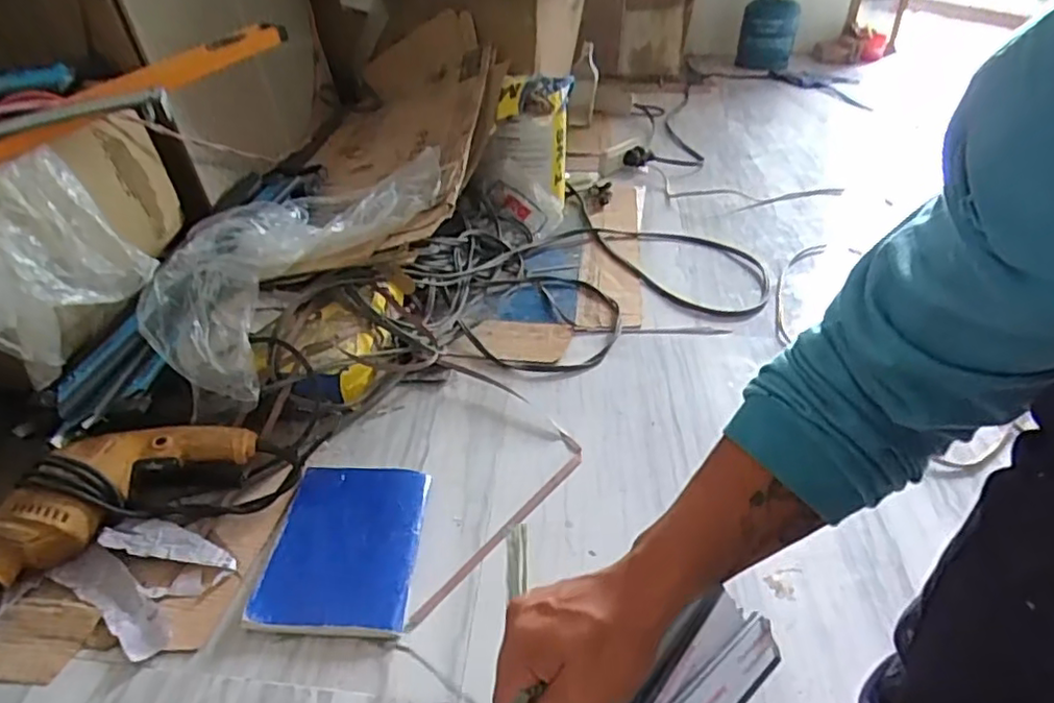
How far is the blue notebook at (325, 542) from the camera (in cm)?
65.7
